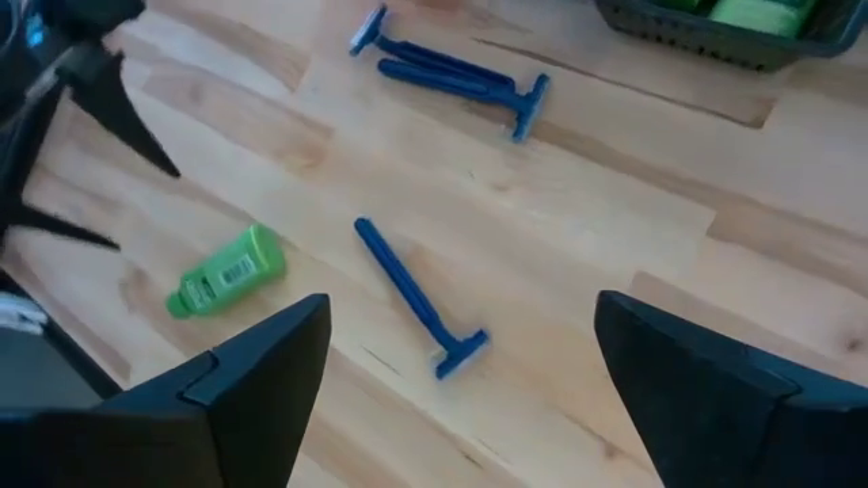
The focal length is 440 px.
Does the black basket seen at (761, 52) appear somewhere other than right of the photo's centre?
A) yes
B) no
B) no
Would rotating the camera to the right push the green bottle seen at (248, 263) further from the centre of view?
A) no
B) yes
B) yes
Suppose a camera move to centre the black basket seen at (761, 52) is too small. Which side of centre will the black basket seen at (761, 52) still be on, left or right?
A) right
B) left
A) right
